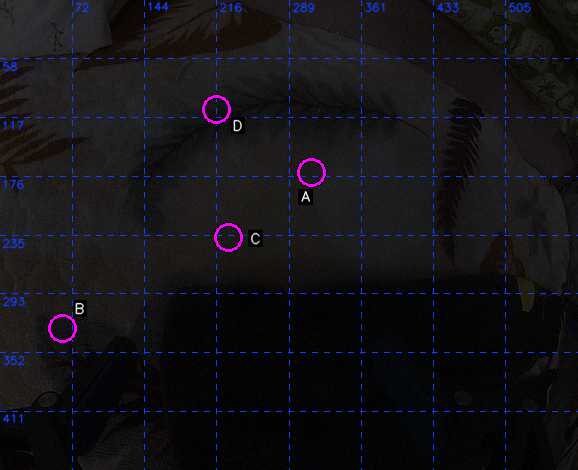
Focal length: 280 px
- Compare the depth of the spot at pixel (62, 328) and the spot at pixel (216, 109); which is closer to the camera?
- the spot at pixel (62, 328)
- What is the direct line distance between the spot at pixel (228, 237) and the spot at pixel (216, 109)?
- 8.4 cm
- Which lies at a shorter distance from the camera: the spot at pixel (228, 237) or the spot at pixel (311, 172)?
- the spot at pixel (228, 237)
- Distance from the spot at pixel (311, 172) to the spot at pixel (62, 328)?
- 17.5 cm
